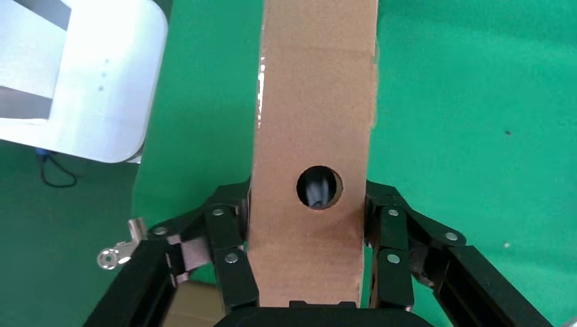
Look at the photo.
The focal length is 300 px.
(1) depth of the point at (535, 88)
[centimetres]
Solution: approx. 37.5cm
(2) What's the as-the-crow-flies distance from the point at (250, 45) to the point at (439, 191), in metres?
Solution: approx. 0.313m
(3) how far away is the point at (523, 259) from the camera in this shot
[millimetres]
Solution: approx. 375mm
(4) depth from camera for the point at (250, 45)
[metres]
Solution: approx. 0.390m
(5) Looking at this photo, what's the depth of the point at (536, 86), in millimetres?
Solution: approx. 374mm
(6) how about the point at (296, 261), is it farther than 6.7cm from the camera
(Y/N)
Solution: Y
